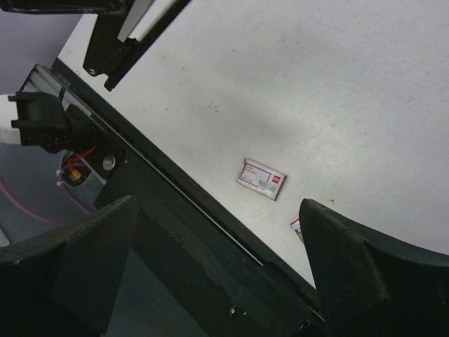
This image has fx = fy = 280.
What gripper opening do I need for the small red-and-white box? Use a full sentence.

From the image, the width of the small red-and-white box is estimated at 4.1 cm.

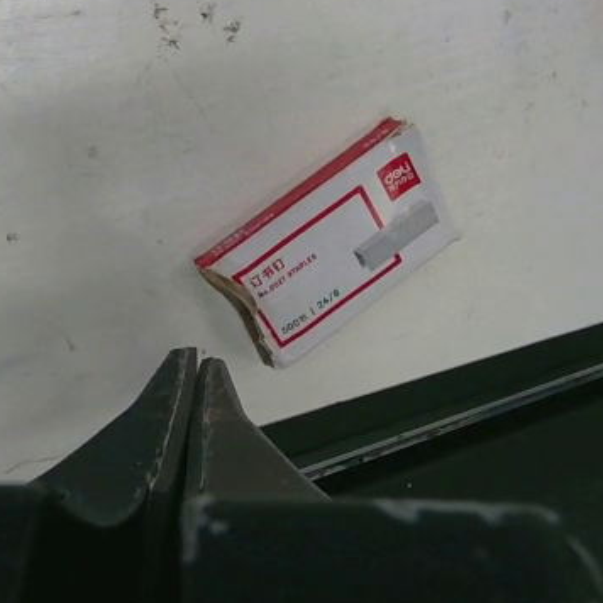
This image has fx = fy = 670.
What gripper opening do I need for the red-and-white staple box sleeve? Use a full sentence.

From the image, the width of the red-and-white staple box sleeve is estimated at 4.0 cm.

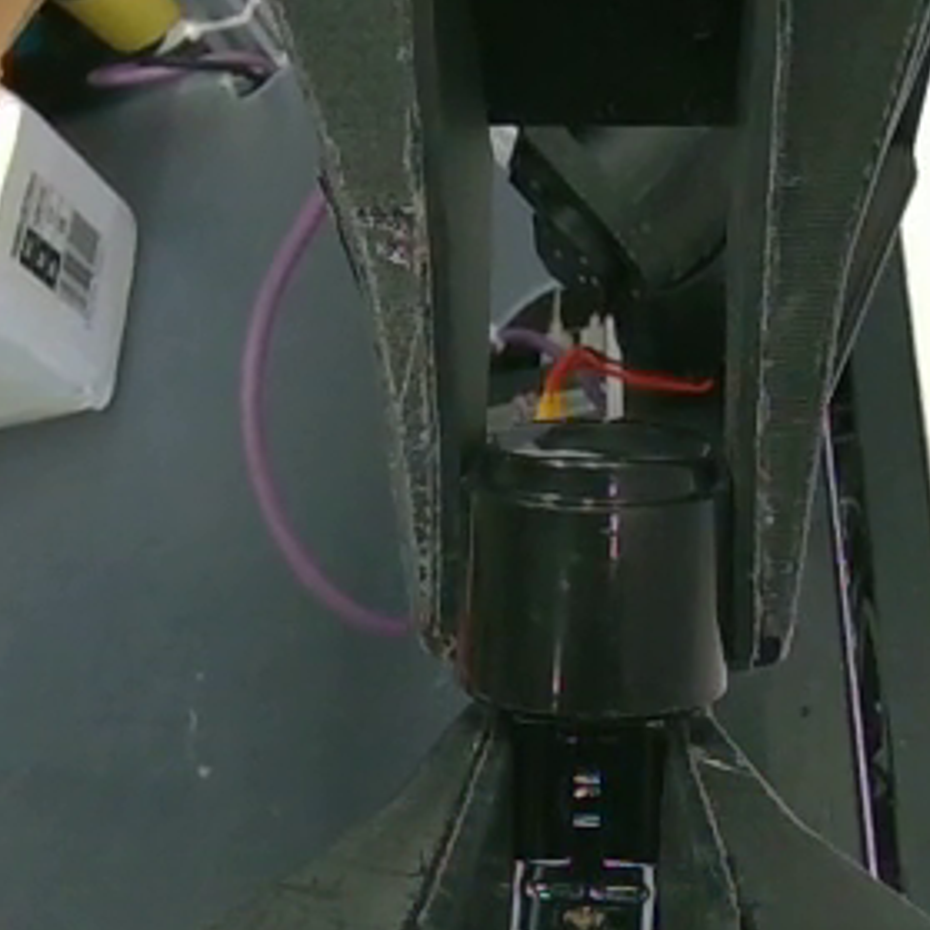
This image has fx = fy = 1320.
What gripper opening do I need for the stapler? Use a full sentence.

From the image, the width of the stapler is estimated at 2.4 cm.

